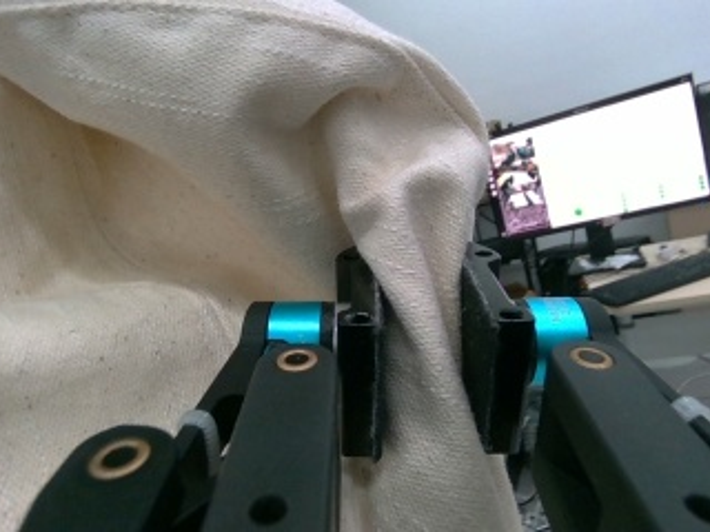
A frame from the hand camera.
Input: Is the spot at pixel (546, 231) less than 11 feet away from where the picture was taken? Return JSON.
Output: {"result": true}
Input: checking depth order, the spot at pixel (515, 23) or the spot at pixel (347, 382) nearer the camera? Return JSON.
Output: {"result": "spot at pixel (347, 382)"}
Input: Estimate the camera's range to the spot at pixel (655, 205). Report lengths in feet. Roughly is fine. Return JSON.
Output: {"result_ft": 5}
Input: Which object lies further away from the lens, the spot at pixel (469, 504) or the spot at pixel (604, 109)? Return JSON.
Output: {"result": "spot at pixel (604, 109)"}
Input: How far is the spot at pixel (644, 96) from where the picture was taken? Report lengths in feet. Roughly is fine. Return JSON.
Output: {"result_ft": 4}
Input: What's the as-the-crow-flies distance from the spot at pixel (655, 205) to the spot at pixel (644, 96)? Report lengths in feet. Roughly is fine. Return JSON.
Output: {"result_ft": 1}
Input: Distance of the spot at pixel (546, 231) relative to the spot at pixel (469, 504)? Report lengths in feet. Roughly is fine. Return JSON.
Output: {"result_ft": 5}
